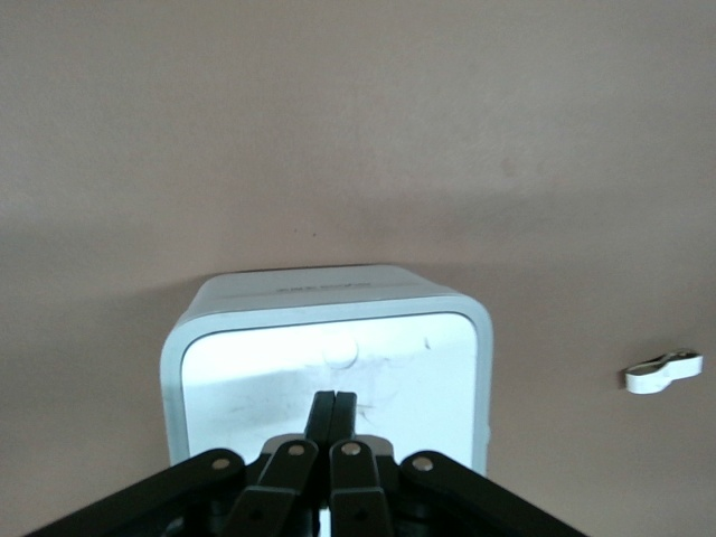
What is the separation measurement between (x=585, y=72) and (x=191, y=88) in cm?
27.4

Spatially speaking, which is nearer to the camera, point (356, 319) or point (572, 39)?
point (356, 319)

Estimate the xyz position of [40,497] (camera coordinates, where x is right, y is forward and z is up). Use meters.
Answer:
(-0.210, 0.282, -0.147)

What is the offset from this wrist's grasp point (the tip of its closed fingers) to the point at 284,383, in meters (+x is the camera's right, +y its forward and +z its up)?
(-0.021, 0.014, 0.017)

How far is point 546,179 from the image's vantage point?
12.75 inches

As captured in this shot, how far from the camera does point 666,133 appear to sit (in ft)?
1.12

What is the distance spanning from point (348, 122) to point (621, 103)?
0.21 metres

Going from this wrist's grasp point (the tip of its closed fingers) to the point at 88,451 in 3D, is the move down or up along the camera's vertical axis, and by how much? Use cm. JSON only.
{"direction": "down", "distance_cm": 5.5}

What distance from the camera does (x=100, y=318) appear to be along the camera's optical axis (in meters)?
0.27

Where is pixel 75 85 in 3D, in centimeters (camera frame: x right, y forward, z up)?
(-16.2, 24.3, 10.6)

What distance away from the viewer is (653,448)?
401mm

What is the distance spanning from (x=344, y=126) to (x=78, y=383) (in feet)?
0.78

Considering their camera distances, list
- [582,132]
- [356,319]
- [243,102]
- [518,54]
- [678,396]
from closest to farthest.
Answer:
1. [356,319]
2. [243,102]
3. [518,54]
4. [582,132]
5. [678,396]

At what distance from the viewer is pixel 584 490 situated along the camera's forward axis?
391mm

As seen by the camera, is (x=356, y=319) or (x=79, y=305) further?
(x=79, y=305)

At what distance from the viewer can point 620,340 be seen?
36.9cm

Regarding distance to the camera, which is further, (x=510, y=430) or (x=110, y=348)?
(x=510, y=430)

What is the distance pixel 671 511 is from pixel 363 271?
0.41m

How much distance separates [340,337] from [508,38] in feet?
0.81

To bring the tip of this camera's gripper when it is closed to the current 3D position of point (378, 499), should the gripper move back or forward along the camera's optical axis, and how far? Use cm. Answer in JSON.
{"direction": "back", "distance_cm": 7.3}

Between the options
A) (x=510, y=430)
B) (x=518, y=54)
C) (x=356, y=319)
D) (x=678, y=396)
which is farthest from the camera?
(x=678, y=396)

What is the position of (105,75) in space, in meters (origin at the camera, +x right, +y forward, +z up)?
(-0.146, 0.246, 0.113)

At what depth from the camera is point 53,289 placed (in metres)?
0.26

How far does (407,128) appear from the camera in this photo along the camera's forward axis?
0.29 metres

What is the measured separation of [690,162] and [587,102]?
112 mm

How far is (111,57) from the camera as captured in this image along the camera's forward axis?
0.803 feet

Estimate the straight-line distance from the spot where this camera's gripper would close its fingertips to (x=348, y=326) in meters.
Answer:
0.04
